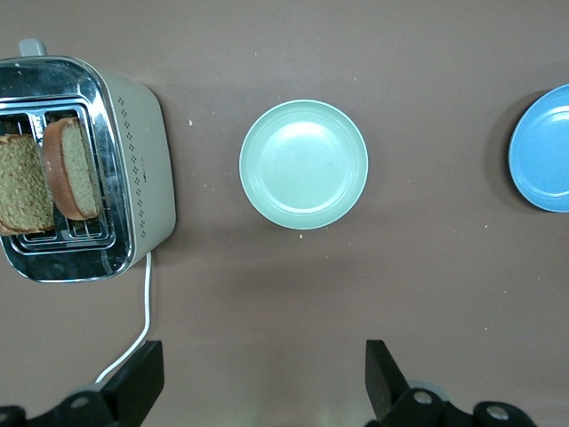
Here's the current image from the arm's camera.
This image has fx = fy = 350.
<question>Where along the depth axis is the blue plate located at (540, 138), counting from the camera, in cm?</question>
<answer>54.1 cm.</answer>
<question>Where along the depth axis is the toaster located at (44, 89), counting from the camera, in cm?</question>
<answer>35.3 cm.</answer>
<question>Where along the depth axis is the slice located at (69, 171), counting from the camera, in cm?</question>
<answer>33.5 cm.</answer>
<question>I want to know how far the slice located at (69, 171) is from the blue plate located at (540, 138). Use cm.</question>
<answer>65.3 cm.</answer>
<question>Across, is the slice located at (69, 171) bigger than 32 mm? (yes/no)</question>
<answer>Yes.</answer>
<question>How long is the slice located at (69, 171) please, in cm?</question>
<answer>10.0 cm.</answer>
